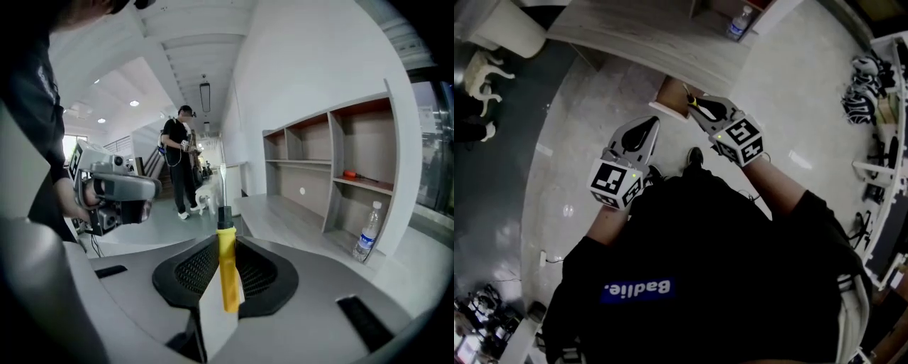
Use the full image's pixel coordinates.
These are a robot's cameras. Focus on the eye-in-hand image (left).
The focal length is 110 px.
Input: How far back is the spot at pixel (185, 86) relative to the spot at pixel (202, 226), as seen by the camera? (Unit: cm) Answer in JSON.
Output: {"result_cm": 34.9}
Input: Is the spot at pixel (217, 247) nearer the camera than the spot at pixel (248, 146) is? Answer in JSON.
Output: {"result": true}
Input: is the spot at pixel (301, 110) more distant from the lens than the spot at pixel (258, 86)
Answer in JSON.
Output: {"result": false}
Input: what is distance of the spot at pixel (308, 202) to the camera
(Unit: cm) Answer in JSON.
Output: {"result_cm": 62.0}
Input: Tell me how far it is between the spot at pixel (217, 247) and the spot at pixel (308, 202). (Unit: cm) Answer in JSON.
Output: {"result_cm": 76.5}
